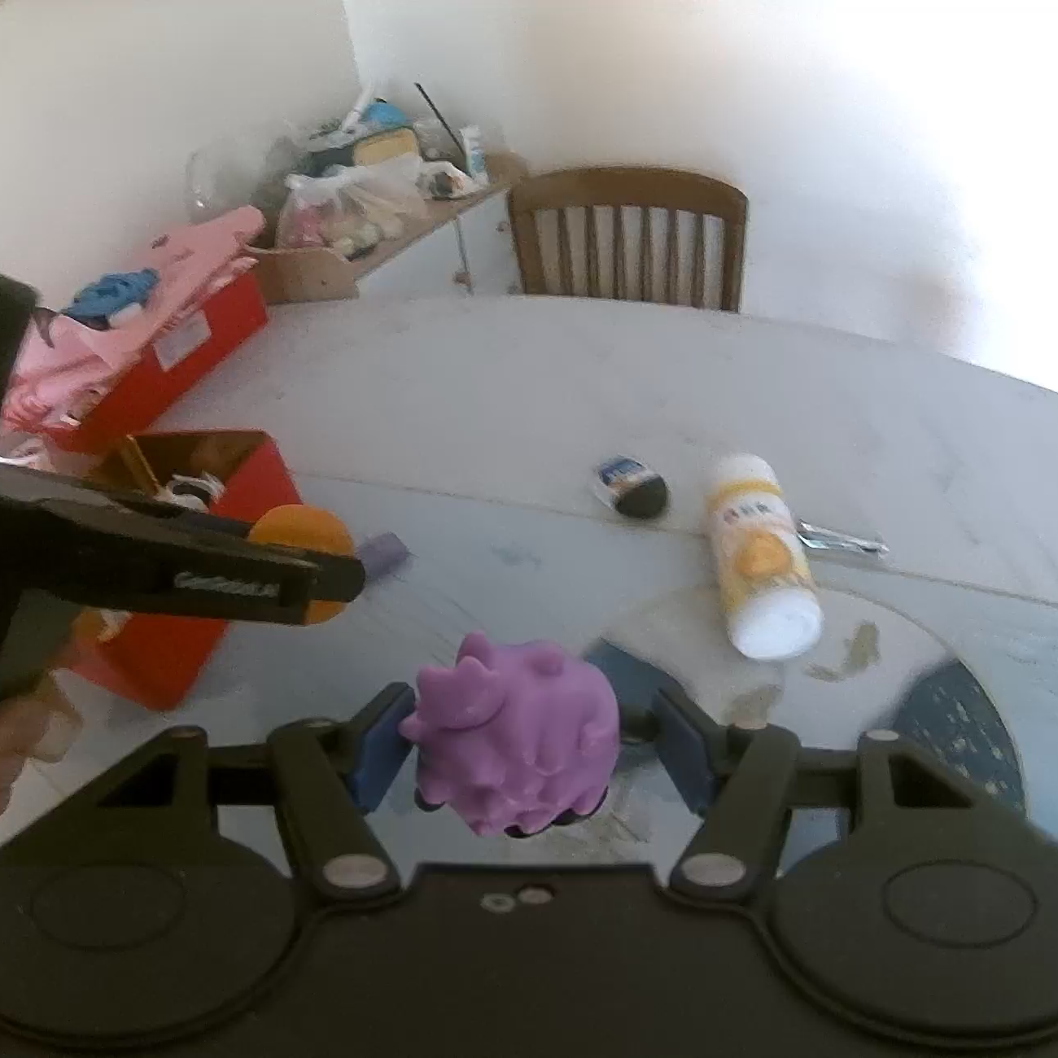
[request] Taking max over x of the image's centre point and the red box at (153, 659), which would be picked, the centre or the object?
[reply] The centre
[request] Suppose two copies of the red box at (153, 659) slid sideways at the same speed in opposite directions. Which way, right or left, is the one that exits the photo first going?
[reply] Left
